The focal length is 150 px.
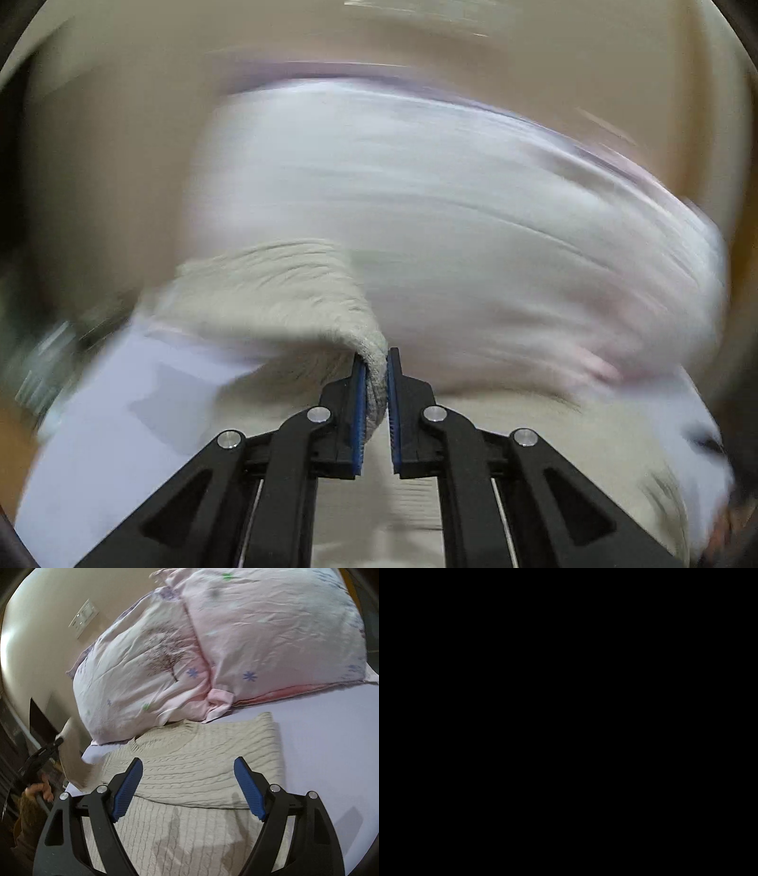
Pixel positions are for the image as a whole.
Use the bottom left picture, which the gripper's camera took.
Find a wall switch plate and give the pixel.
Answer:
(84, 619)

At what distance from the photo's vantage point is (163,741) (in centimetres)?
31.3

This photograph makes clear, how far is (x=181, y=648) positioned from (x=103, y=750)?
0.392 meters

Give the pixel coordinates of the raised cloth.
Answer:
[71, 755]

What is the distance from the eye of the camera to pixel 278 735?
0.215m

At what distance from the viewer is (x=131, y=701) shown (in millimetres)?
300

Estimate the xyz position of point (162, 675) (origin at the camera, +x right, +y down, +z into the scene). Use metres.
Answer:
(-0.055, -0.104, 0.276)

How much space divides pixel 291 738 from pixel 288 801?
18.3cm

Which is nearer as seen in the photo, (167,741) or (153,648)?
(153,648)

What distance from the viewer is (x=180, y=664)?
0.878 ft

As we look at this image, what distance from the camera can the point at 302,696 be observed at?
0.777 feet

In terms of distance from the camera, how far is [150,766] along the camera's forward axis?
28.1 centimetres

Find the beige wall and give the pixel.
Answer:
(36, 622)

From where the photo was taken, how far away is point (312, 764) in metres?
0.155

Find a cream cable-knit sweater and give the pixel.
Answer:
(194, 769)

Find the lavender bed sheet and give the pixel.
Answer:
(319, 748)

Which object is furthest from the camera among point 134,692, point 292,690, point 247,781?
point 134,692

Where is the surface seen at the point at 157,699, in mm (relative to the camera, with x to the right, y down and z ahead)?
(-68, -56, 297)

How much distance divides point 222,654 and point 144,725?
0.231m

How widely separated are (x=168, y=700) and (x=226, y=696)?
0.120m

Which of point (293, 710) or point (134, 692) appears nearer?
point (293, 710)

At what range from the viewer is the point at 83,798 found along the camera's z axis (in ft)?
0.214
